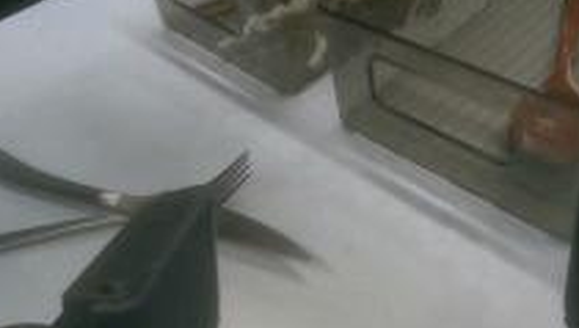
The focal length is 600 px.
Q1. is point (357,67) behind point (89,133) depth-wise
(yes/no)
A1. No.

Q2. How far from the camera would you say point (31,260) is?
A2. Around 31.6 cm.

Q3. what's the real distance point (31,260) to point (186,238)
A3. About 26.1 cm.

